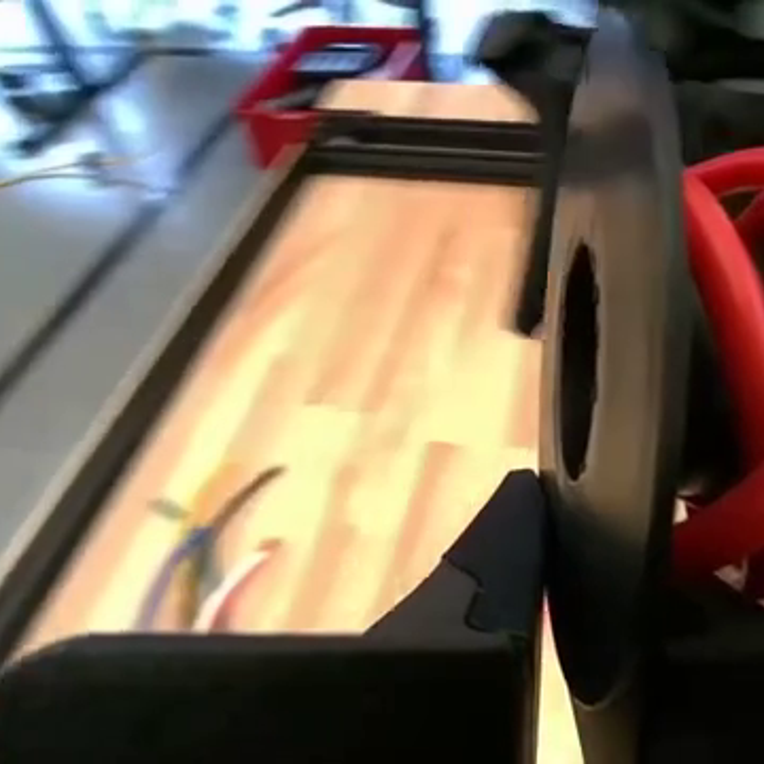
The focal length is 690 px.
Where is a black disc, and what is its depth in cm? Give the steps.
Pixel: (616, 342)
Opposite edges: (589, 705), (638, 41)
Apparent size = √((638 − 589)² + (705 − 41)²) = 666 px
Actual size ≈ 7.1 cm
Distance = focal length × actual size / apparent size = 690 × 7.1 / 666 = 7.4 cm
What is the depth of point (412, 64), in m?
2.129
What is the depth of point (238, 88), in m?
2.560
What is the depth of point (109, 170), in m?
2.266
